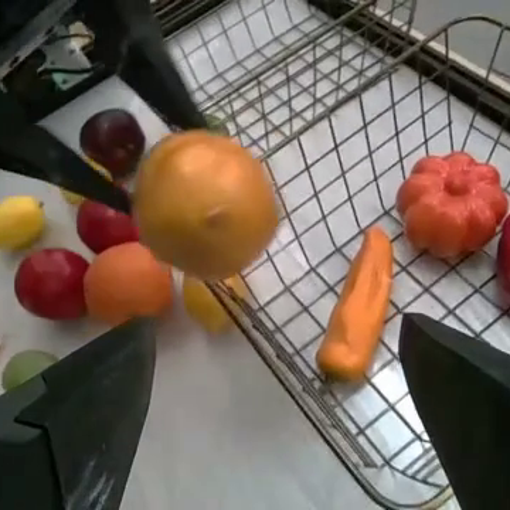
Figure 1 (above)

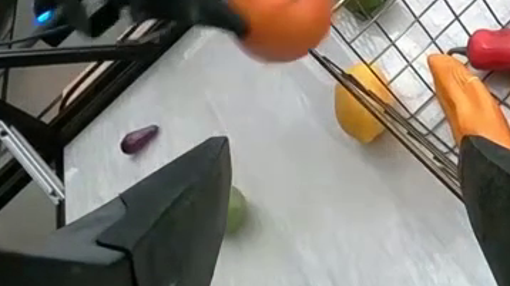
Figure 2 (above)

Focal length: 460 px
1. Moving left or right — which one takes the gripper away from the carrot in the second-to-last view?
left
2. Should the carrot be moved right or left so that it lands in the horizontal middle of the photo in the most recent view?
left
